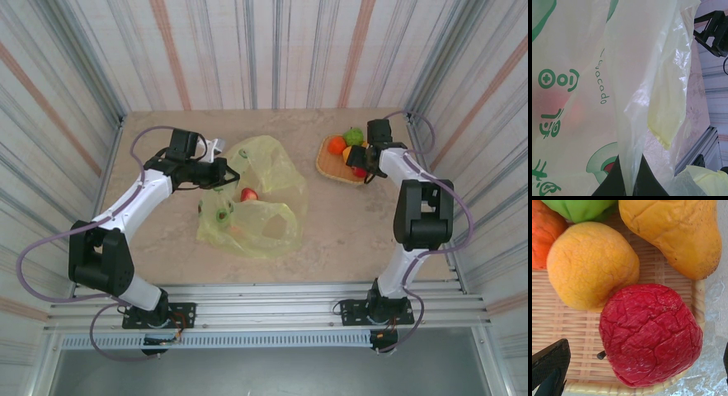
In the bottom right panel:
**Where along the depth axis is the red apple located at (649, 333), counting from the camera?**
around 9.1 cm

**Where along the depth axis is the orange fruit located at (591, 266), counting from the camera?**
around 10.2 cm

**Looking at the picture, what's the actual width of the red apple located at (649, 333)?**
around 5.4 cm

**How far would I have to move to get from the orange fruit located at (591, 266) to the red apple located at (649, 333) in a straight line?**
around 5.0 cm

